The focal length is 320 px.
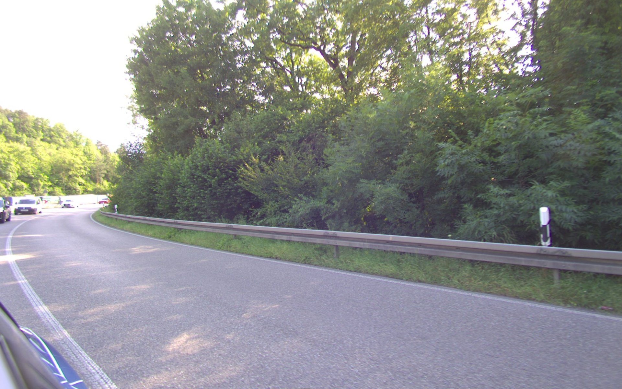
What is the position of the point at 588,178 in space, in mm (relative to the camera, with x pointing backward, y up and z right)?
(-5879, 271, 5138)

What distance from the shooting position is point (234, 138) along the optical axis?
16401 mm

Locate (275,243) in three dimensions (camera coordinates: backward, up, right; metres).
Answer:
(-10.28, -1.54, -0.98)

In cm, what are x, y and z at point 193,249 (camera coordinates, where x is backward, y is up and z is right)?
(-1019, -171, -354)

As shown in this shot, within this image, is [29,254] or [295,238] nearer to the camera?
[295,238]

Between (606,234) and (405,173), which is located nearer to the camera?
(606,234)

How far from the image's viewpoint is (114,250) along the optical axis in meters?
9.96

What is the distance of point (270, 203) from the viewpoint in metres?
12.6

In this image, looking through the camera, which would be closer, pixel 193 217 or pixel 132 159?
pixel 193 217

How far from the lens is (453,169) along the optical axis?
6889 millimetres

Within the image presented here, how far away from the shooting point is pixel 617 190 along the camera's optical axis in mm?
5533

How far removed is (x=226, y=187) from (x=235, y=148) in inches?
136

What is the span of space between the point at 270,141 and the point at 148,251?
10.9m

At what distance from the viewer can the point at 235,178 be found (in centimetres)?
1488

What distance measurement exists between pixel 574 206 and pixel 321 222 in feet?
23.6

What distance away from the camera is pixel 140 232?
15.2 meters

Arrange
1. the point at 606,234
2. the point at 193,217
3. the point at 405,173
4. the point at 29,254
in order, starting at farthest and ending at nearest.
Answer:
the point at 193,217 > the point at 29,254 > the point at 405,173 > the point at 606,234

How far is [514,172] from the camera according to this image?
293 inches

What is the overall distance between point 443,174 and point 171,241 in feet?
32.6

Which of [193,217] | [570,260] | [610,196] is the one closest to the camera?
[570,260]

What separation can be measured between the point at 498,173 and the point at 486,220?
166 cm

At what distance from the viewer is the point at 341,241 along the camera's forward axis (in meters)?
7.02

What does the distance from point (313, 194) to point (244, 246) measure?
11.4ft
